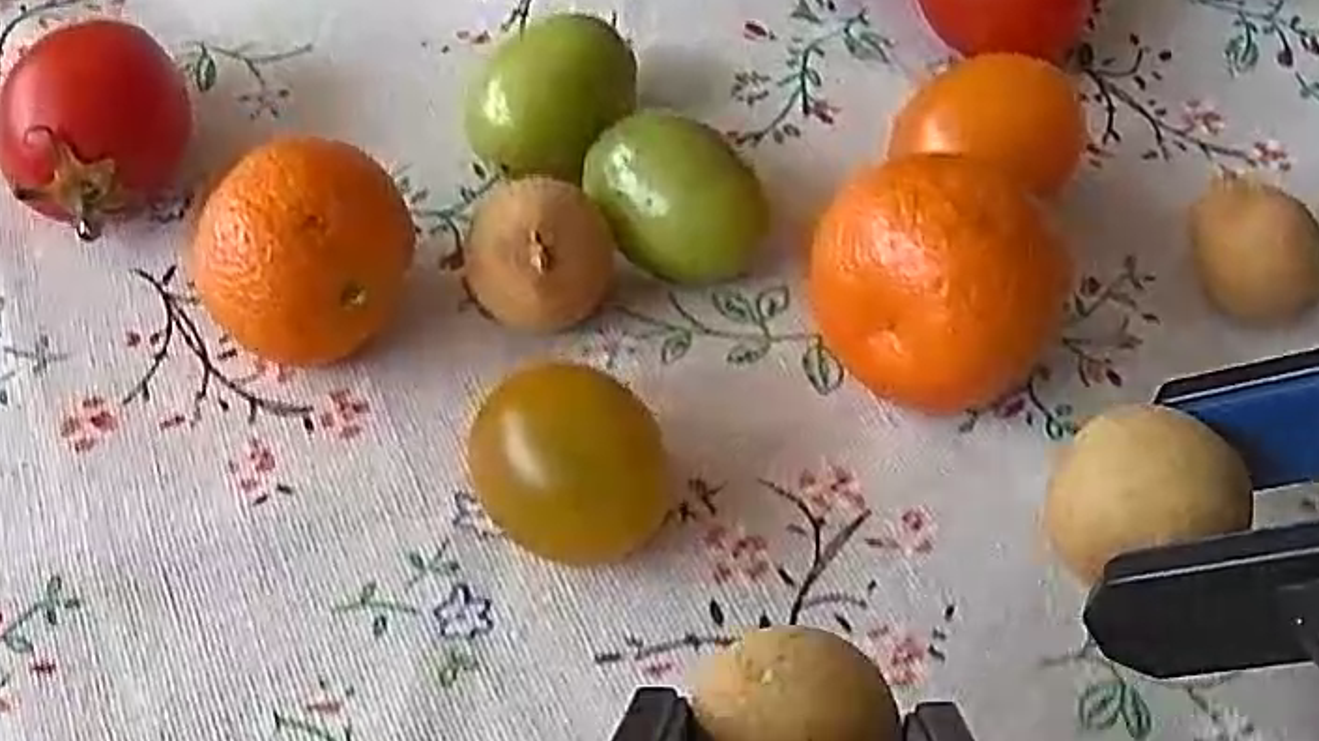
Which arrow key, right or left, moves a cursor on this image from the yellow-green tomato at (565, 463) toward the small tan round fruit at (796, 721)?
right

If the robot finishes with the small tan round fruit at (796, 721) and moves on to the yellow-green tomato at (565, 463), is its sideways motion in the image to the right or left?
left

